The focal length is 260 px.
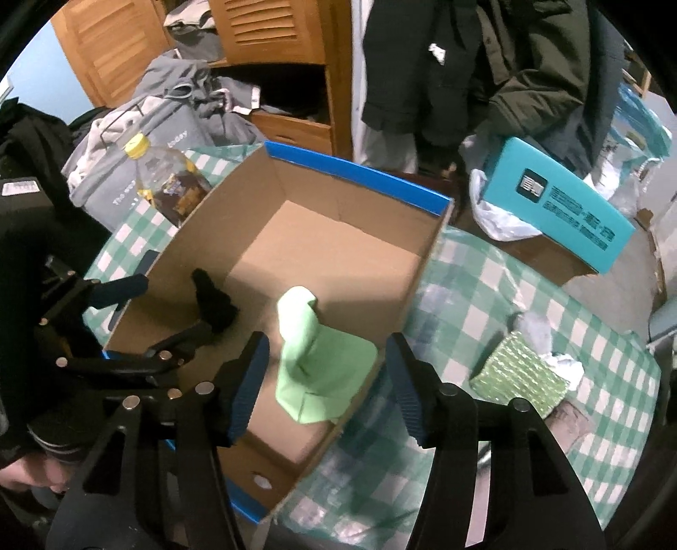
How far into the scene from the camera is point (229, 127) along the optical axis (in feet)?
2.441

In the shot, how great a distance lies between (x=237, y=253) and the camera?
1.095 ft

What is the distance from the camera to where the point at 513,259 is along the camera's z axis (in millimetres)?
283

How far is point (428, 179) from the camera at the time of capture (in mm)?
680

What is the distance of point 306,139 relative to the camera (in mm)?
770

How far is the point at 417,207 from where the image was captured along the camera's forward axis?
237 millimetres

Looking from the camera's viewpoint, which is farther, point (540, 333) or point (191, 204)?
point (191, 204)

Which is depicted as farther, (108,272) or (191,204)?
(108,272)

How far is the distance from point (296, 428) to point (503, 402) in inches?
8.70

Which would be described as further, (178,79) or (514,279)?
(178,79)

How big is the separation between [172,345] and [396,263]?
0.256m

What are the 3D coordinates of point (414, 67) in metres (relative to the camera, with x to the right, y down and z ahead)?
(0.157, -0.371, 0.341)

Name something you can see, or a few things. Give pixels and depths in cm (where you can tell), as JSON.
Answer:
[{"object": "teal carton", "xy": [559, 203]}, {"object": "green scrubbing sponge", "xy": [518, 383], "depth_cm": 19.6}, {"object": "green cloth", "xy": [317, 364], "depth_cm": 26.1}, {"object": "table", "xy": [487, 296], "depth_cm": 27.4}]

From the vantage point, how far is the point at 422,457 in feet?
0.688

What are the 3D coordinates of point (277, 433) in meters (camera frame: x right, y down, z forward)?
(-0.054, 0.172, 0.240)

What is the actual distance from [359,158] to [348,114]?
0.492 feet

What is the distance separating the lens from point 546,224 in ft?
1.147

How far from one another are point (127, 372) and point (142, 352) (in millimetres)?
198
